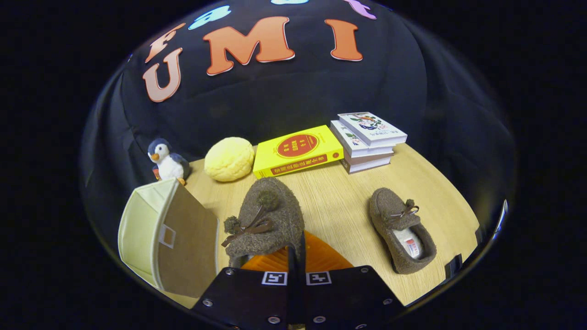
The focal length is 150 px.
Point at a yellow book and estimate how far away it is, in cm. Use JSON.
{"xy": [308, 148], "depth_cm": 44.5}
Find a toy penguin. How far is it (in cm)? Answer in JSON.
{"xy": [172, 165], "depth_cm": 41.5}
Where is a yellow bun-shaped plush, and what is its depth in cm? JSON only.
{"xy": [229, 158], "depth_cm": 39.1}
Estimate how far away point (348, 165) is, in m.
0.420
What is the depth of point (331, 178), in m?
0.416
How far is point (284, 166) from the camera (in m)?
0.424
